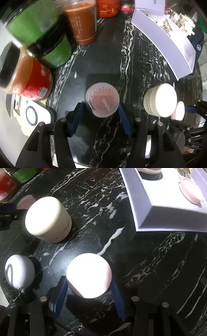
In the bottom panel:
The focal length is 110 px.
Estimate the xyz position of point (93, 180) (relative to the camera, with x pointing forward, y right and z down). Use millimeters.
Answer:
(163, -14, -130)

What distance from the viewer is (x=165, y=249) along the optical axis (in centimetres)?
13.5

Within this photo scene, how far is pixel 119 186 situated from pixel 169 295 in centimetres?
18.9

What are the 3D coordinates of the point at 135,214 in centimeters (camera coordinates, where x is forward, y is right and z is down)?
(14.1, 4.7, -5.3)

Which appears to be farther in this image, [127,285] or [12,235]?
[12,235]

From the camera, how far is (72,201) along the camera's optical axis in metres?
0.16

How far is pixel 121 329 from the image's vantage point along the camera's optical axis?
0.12m

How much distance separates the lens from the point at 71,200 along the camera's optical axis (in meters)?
0.16

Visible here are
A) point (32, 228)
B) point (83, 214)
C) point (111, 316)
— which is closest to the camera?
point (32, 228)

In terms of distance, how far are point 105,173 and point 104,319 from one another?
9.67 inches

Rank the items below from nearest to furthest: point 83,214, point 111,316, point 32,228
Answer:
point 32,228, point 111,316, point 83,214

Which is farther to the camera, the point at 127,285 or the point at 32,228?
the point at 127,285

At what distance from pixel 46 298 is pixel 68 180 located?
0.21 m

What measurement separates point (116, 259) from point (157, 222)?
71 mm

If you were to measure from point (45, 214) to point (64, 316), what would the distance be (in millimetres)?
139

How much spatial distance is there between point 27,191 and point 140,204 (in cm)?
24.3

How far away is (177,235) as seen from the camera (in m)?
0.14

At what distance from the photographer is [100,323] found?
0.399 feet

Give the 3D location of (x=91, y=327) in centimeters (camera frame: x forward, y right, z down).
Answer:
(12.1, -1.2, 10.6)

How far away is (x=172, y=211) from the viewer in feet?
0.30

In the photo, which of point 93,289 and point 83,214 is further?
point 83,214

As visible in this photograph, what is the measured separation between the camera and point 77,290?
10.7cm

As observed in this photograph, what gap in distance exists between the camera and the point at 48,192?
6.51 inches
